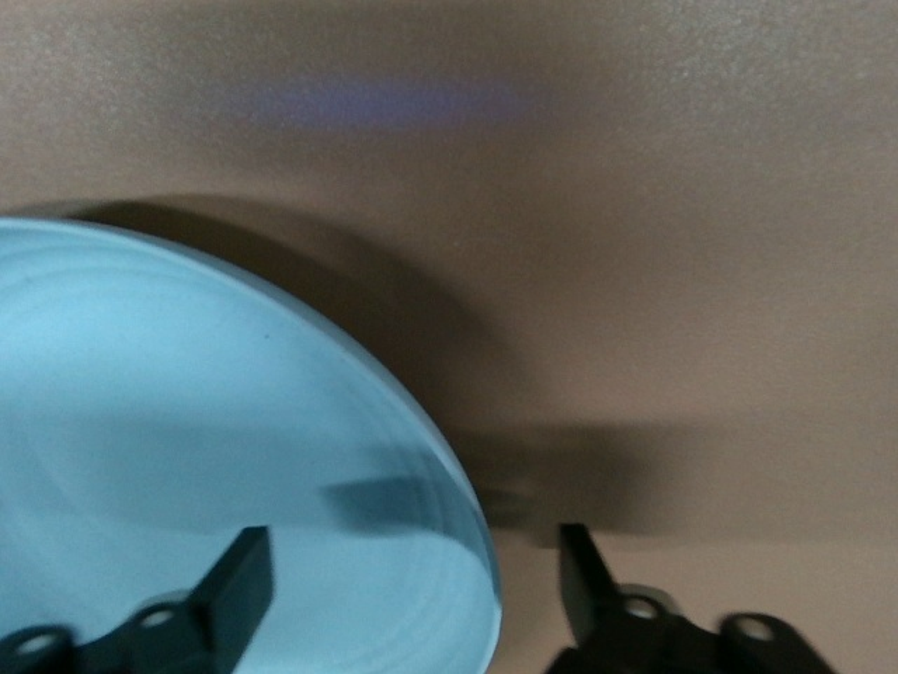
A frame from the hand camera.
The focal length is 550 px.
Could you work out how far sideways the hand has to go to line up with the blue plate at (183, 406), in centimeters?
6.4 centimeters to the left.
